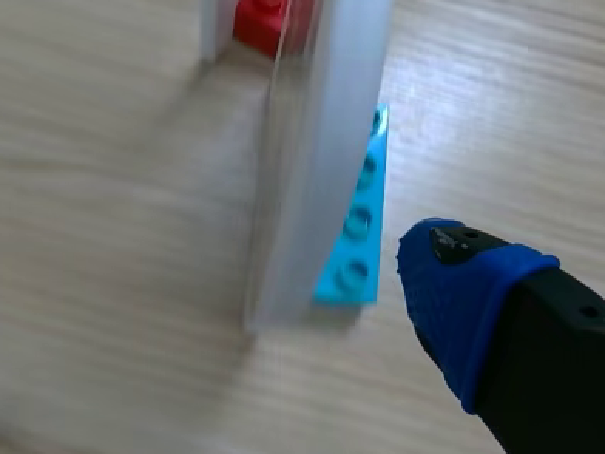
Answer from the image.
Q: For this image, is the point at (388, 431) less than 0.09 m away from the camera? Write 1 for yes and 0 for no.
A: 0
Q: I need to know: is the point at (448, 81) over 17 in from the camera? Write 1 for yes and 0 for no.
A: 0
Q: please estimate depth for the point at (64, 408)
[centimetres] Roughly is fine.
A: 19
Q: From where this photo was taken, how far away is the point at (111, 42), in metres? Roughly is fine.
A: 0.22
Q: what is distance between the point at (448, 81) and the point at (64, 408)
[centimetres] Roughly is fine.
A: 18
